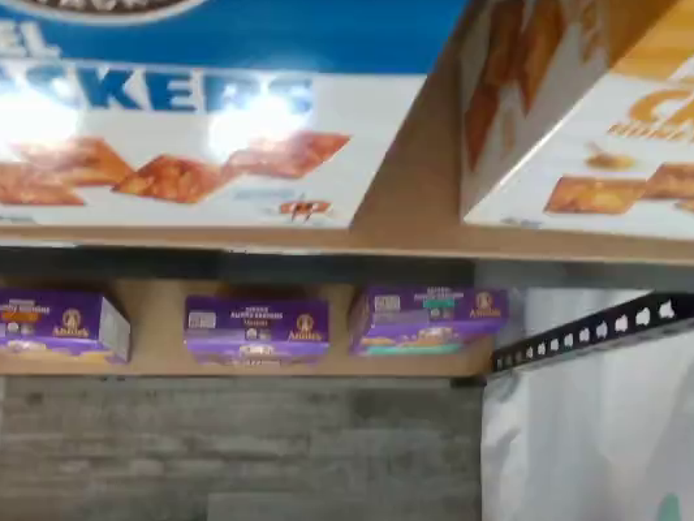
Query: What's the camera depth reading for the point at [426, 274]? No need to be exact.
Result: approximately 35 cm
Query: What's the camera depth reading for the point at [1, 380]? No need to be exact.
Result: approximately 96 cm
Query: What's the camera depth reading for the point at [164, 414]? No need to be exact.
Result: approximately 97 cm
